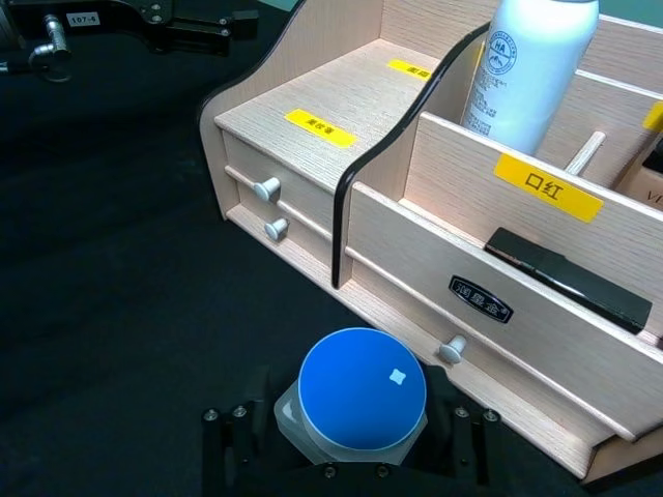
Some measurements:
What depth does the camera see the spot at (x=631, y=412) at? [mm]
The spot at (x=631, y=412) sits about 162 millimetres away.
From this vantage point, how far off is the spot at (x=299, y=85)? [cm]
Around 28 centimetres.
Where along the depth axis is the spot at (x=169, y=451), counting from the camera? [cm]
It's about 20 centimetres away.
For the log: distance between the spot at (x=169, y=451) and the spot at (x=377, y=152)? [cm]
Straight line: 18 centimetres.
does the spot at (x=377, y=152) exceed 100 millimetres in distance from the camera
yes
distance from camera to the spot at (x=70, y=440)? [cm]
Depth: 20 centimetres.
